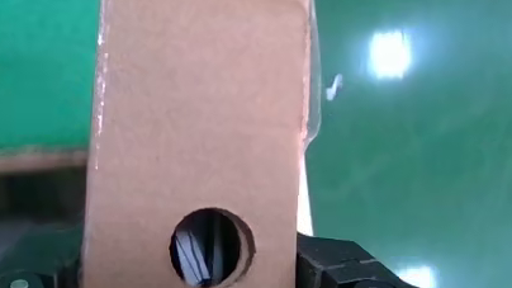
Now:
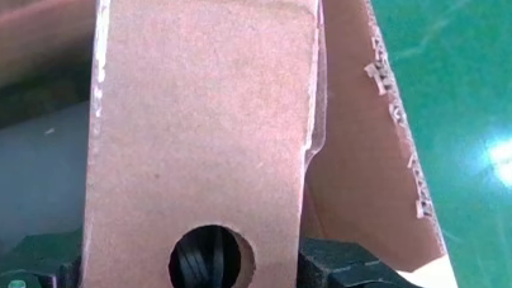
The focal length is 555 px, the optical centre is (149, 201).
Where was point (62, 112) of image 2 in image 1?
out of view
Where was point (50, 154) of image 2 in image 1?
out of view
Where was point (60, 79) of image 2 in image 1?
out of view
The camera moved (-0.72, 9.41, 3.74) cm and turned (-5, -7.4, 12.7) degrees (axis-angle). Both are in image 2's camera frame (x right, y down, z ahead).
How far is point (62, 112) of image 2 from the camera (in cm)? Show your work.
Match in image 1: out of view, so can't triangulate
Depth ~ 56.0 cm
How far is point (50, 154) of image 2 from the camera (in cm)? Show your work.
Match in image 1: out of view, so can't triangulate
Depth ~ 56.0 cm
